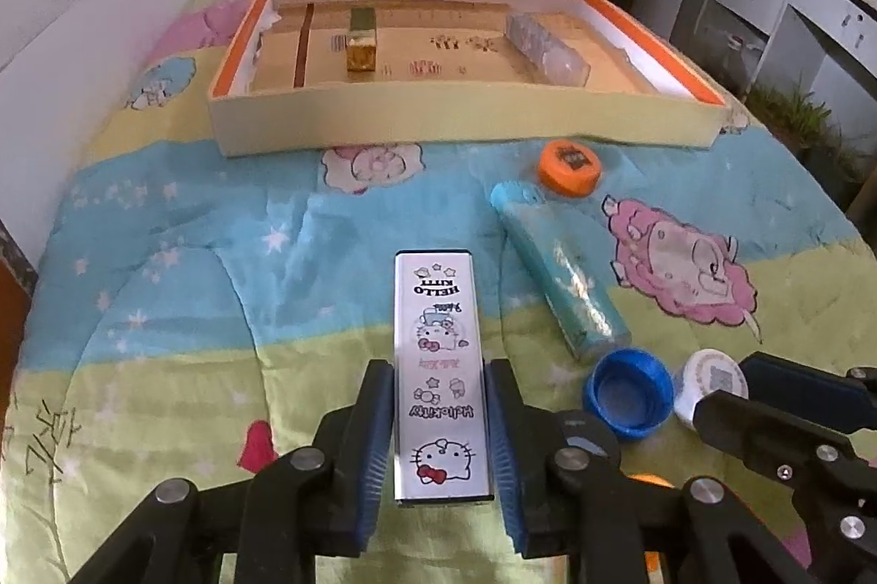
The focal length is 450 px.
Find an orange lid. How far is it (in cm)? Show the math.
Location: (569, 166)
Endpoints: (539, 159), (599, 179)
Span in the image = √((599 - 539)² + (179 - 159)²) = 63 px
Actual span ≈ 3.0 cm
Distance from the camera = focal length × actual span / span in the image = 450 × 3.0 / 63 = 21.4 cm
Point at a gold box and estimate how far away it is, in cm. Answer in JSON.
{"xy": [363, 49], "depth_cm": 24.6}
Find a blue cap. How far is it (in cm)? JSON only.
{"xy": [630, 392], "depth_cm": 14.0}
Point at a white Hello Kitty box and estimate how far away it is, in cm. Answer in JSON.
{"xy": [440, 368], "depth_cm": 12.0}
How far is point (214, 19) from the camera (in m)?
0.32
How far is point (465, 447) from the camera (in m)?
0.11
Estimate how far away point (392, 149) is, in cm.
21.3
